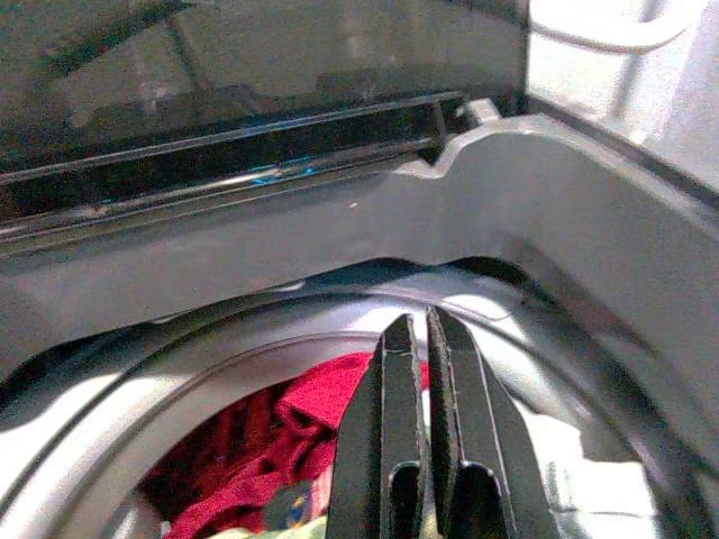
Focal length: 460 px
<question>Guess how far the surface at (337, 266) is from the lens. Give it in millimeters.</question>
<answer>around 304 mm</answer>
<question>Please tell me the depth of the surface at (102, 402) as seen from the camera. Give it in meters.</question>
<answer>around 0.323 m</answer>
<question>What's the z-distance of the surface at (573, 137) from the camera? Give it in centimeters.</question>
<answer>around 25.1 cm</answer>
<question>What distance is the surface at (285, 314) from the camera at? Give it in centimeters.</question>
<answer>around 35.9 cm</answer>
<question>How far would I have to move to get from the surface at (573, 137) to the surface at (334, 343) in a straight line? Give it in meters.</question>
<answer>around 0.230 m</answer>
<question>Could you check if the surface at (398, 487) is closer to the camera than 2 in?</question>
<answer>no</answer>
